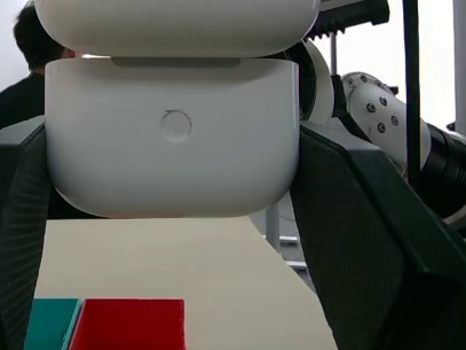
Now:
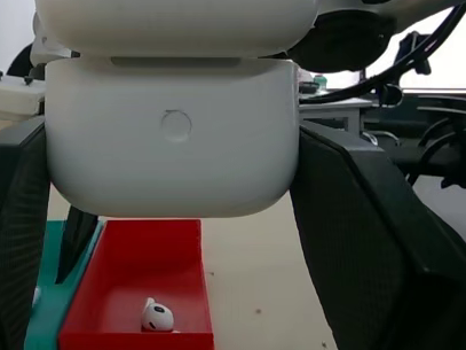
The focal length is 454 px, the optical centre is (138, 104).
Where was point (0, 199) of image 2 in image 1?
on the gripper
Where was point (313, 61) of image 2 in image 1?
hidden
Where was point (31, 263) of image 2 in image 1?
on the gripper
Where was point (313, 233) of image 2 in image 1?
on the gripper
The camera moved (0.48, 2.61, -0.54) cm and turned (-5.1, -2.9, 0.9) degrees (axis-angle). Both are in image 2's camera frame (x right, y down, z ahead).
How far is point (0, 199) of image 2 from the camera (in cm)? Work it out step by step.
In image 1: it moves with the camera, so can't triangulate
Estimated depth: about 6.6 cm
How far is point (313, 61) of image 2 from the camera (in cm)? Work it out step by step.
In image 1: hidden, so can't triangulate
Estimated depth: about 34.7 cm
